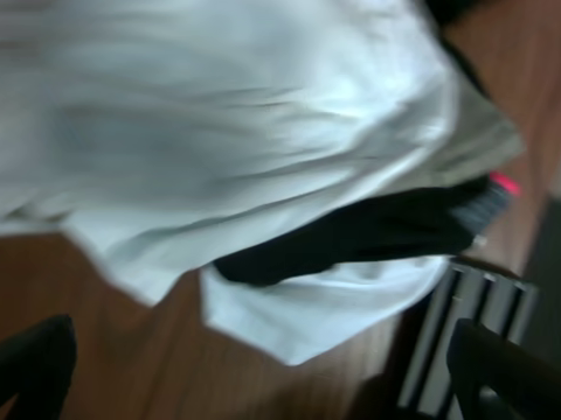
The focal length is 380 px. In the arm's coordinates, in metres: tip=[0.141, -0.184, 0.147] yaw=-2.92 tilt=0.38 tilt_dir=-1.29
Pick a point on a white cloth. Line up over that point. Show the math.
White cloth: pixel (297, 316)
Where the gripper would land: (268, 258)
Gap right in the image ~ 0.018 m
Gap up in the image ~ -0.041 m
Image right, in the arm's axes = (cos(yaw), sin(yaw)) = (cos(-2.92), sin(-2.92)) = (-0.976, -0.220)
Image up, in the arm's axes = (-sin(yaw), cos(yaw)) = (0.220, -0.976)
Move = gap right * image right + gap up * image up = 0.018 * (-0.976, -0.220) + (-0.041) * (0.220, -0.976) = (-0.027, 0.036) m
Target = tip + move = (0.141, -0.184) + (-0.027, 0.036) = (0.114, -0.148) m
Distance to move = sqrt((-0.027)**2 + 0.036**2) = 0.045 m
Lined up before the move (within 0.02 m)? 0.045 >= 0.02, so no
